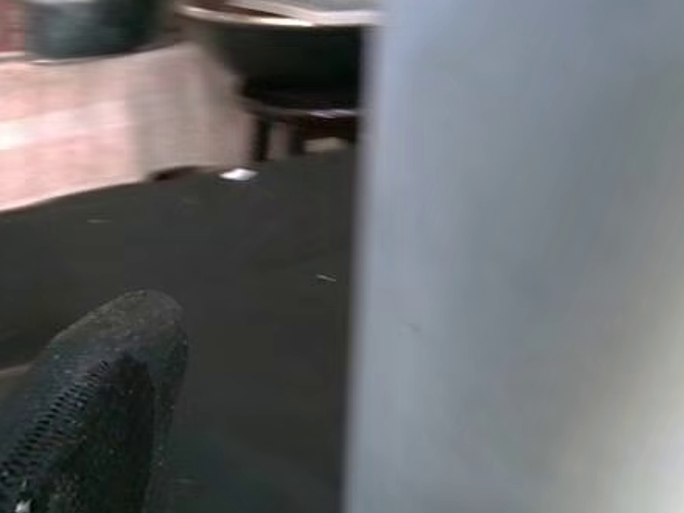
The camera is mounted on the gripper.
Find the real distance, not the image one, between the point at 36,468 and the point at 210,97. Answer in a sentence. In the real scene, the point at 36,468 and the point at 210,97 are separated by 33.7 inches, point to point.
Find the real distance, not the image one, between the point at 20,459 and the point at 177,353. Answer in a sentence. In the real scene, the point at 20,459 and the point at 177,353 are separated by 1.2 inches, point to point.
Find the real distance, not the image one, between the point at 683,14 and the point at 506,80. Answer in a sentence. In the real scene, the point at 683,14 and the point at 506,80 are separated by 0.5 inches, point to point.
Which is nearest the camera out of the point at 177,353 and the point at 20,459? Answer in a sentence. The point at 177,353 and the point at 20,459 differ in depth, and the closer of them is the point at 20,459.
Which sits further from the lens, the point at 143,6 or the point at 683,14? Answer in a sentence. Of the two, the point at 683,14 and the point at 143,6, the farther is the point at 143,6.
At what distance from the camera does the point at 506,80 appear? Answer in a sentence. From the lens, the point at 506,80 is about 1.9 inches away.
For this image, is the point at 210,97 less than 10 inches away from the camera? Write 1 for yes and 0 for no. 0
